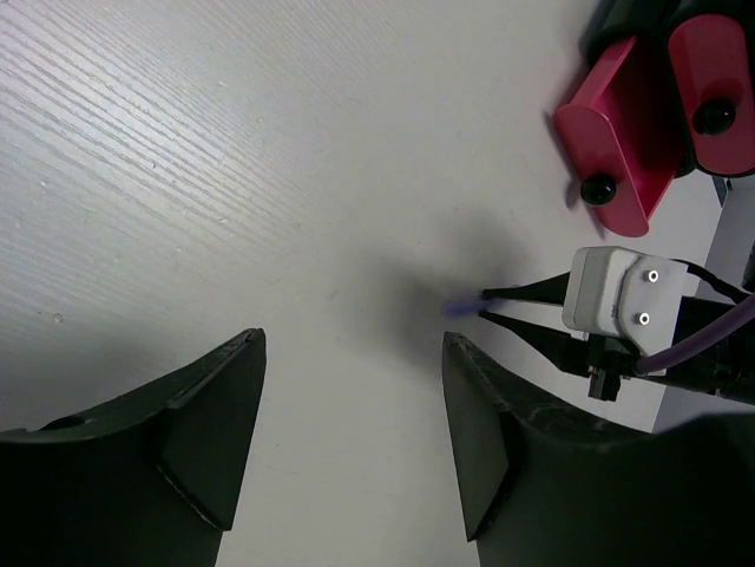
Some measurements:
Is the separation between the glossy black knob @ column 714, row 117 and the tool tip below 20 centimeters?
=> No
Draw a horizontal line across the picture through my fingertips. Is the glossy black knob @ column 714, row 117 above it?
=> Yes
